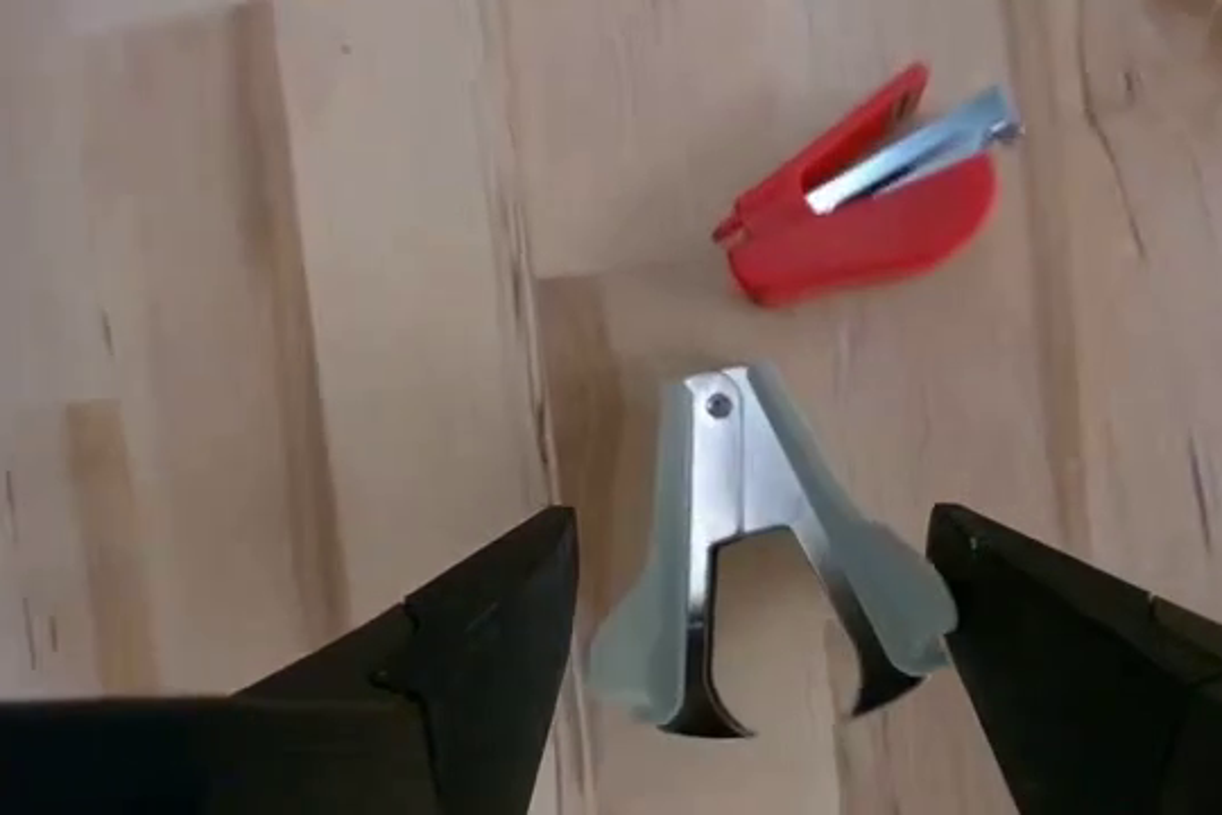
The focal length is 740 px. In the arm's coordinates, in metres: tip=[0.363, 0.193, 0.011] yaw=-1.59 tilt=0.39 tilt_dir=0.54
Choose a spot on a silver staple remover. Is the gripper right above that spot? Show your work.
Silver staple remover: pixel (723, 481)
Going straight down, the gripper lands at: (761, 533)
Gap right in the image ≈ -0.003 m
Gap up in the image ≈ 0.009 m
Image right, in the arm's axes = (cos(yaw), sin(yaw)) = (cos(-1.59), sin(-1.59)) = (-0.019, -1.000)
Image up, in the arm's axes = (-sin(yaw), cos(yaw)) = (1.000, -0.019)
Move = gap right × image right + gap up × image up = -0.003 × (-0.019, -1.000) + 0.009 × (1.000, -0.019) = (0.009, 0.003) m
Goal = tip + move = (0.363, 0.193) + (0.009, 0.003) = (0.372, 0.196) m
Length of the move = √(0.009² + 0.003²) = 0.009 m
Lined up (within 0.02 m)? 0.009 < 0.02, so yes
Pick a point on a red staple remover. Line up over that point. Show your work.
Red staple remover: pixel (865, 193)
Going straight down, the gripper lands at: (761, 533)
Gap right in the image ≈ 0.015 m
Gap up in the image ≈ 0.050 m
Image right, in the arm's axes = (cos(yaw), sin(yaw)) = (cos(-1.59), sin(-1.59)) = (-0.019, -1.000)
Image up, in the arm's axes = (-sin(yaw), cos(yaw)) = (1.000, -0.019)
Move = gap right × image right + gap up × image up = 0.015 × (-0.019, -1.000) + 0.050 × (1.000, -0.019) = (0.050, -0.016) m
Goal = tip + move = (0.363, 0.193) + (0.050, -0.016) = (0.413, 0.177) m
Length of the move = √(0.050² + (-0.016)²) = 0.052 m
Lined up before the move (within 0.02 m)? 0.052 ≥ 0.02, so no
